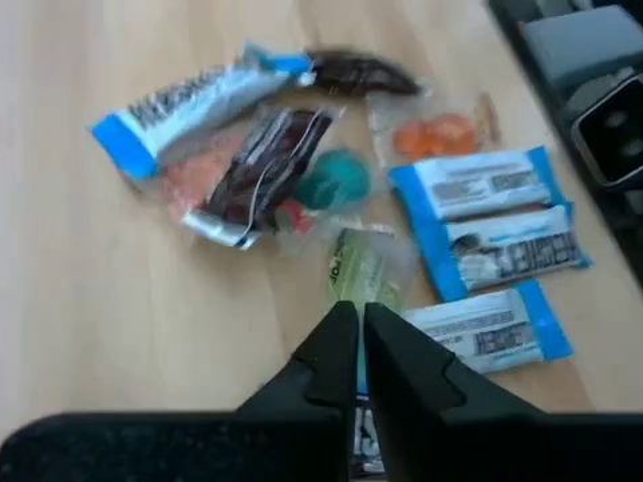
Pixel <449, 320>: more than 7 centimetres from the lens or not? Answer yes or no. yes
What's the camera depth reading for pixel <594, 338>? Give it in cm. ~19.6 centimetres
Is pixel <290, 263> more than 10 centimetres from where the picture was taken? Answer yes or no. yes
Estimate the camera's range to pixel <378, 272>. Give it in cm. ~17.9 centimetres
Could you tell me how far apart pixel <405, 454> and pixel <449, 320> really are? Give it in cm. ~9.9 centimetres
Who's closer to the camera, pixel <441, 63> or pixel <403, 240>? pixel <403, 240>
